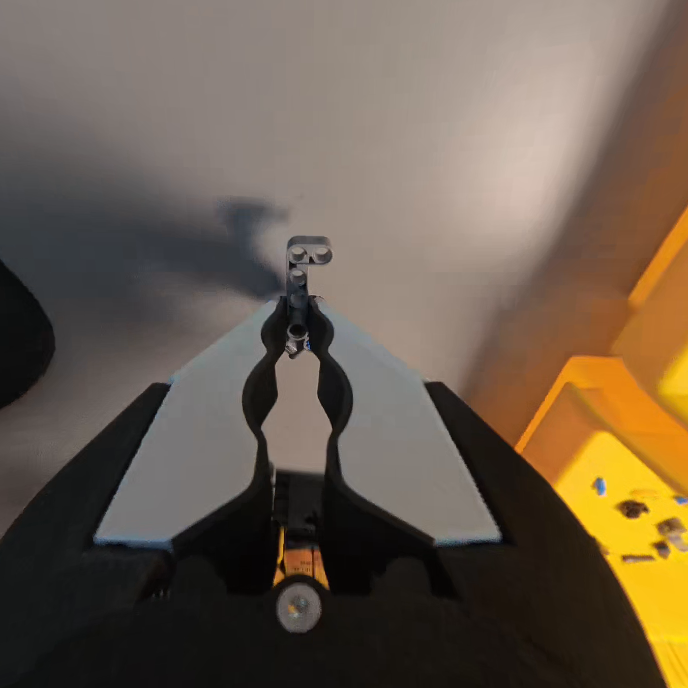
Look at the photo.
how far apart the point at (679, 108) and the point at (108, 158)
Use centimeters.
The direct distance between the point at (679, 108) and the point at (108, 158) works out to 18.6cm.
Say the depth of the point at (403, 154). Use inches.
The distance between the lens and the point at (403, 154) is 5.6in.
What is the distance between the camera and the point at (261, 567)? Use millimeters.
From where the picture was taken, the point at (261, 567) is about 202mm away.
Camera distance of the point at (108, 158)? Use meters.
The point at (108, 158) appears at a camera distance of 0.131m.
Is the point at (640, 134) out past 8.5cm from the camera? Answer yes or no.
Yes
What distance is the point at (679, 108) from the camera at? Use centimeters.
The point at (679, 108) appears at a camera distance of 14.1cm.
